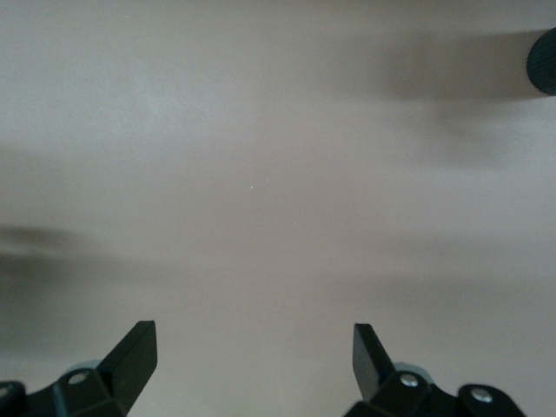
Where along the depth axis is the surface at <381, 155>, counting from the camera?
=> 52.7 cm.
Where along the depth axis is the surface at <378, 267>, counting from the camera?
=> 55.4 cm.
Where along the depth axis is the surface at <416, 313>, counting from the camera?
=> 56.2 cm.
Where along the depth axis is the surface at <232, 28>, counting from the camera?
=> 51.4 cm.
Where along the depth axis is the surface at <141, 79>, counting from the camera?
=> 53.5 cm.
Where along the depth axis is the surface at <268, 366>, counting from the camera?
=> 59.4 cm.
